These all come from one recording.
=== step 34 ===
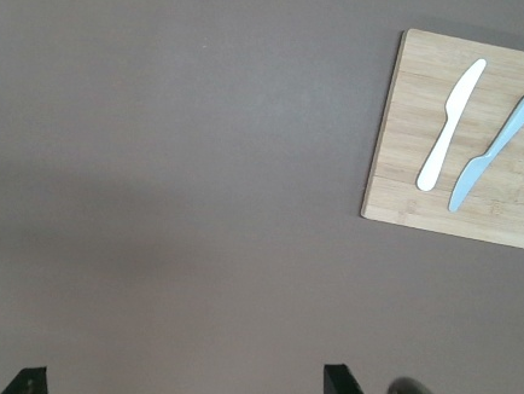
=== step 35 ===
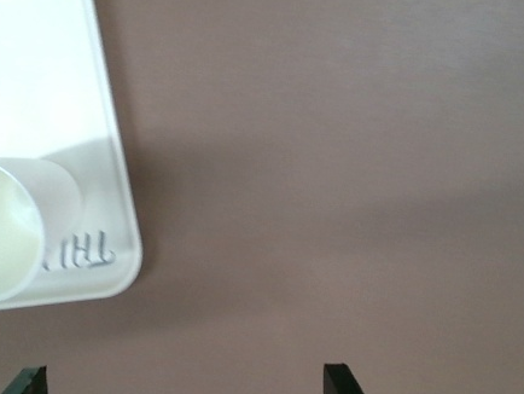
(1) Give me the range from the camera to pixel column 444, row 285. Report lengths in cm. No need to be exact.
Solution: 32 centimetres
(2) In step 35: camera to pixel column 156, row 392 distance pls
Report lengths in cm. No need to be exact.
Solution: 34 centimetres
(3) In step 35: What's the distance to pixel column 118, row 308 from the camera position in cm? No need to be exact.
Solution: 33 centimetres
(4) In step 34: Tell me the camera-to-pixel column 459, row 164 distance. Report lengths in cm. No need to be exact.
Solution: 62 centimetres
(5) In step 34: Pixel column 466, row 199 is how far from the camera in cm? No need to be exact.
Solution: 63 centimetres
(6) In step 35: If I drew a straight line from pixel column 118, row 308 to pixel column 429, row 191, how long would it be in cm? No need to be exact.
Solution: 23 centimetres
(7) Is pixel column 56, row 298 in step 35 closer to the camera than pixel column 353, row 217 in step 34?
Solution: Yes
